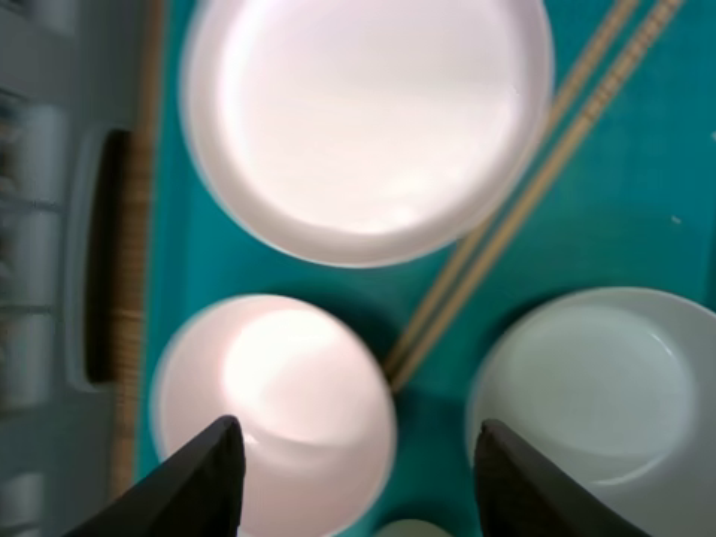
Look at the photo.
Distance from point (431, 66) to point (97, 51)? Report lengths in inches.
7.0

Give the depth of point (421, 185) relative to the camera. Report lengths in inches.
9.8

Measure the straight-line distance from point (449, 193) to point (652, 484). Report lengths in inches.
6.6

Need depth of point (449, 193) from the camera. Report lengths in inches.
9.6

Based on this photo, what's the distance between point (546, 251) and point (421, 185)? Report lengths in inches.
2.8

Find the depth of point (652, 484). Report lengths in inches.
8.9

